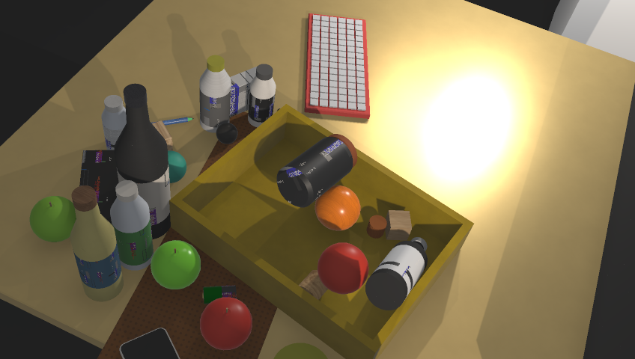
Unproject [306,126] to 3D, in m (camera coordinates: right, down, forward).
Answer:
(-0.020, -0.097, 1.236)

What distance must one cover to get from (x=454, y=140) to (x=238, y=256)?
536mm

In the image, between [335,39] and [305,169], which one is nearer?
[305,169]

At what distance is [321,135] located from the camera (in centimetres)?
122.6

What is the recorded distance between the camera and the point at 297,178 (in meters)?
1.076

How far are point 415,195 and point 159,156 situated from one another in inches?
17.17

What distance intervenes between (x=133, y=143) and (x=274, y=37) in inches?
23.87

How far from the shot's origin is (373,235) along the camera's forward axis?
46.31 inches

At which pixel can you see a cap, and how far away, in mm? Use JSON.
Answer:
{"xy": [377, 226], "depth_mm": 1163}

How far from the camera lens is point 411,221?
3.984ft

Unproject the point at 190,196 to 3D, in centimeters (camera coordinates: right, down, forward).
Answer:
(-20.6, 2.7, 111.0)

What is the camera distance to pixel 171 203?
1.088 m

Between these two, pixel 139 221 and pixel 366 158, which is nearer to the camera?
pixel 139 221

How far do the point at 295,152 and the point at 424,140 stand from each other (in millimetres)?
264

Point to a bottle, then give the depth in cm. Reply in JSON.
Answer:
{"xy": [214, 94], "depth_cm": 121.2}

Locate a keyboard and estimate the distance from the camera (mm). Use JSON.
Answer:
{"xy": [337, 66], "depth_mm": 1432}

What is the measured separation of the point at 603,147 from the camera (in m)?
1.403

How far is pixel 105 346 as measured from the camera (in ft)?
3.287

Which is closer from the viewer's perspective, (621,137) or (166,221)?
(166,221)

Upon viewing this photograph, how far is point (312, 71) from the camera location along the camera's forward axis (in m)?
1.409
